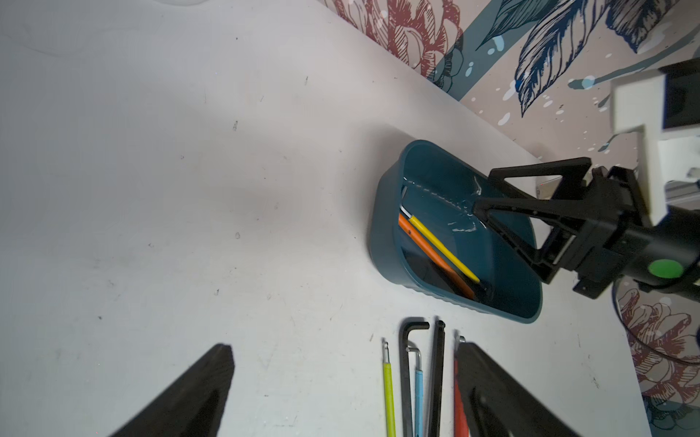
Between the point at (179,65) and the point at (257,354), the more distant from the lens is the point at (179,65).
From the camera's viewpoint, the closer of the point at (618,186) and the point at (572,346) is the point at (618,186).
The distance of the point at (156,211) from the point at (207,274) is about 64 millimeters.
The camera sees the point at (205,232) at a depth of 217 millimeters.
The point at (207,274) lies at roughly 210 millimeters from the camera.
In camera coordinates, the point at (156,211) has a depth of 205 millimeters.
